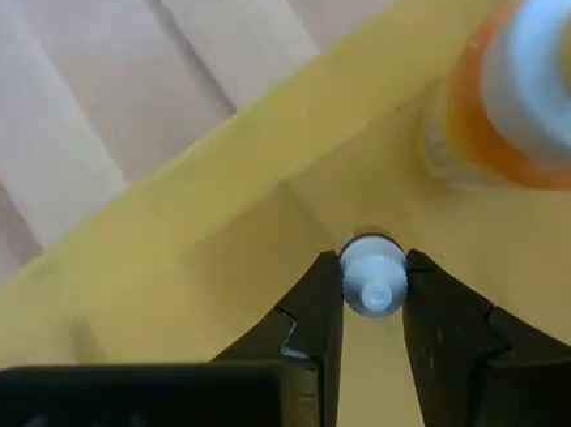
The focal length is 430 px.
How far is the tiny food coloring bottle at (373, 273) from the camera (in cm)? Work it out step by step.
True size ≈ 2.0 cm
Opposite edges: (372, 233), (376, 317)
Apparent size = √((376 - 372)² + (317 - 233)²) = 84 px
Distance = focal length · true size / apparent size = 430 · 2.0 / 84 = 10.2 cm
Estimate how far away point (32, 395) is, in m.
0.035
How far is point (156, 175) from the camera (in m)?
0.161
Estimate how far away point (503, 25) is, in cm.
6.3
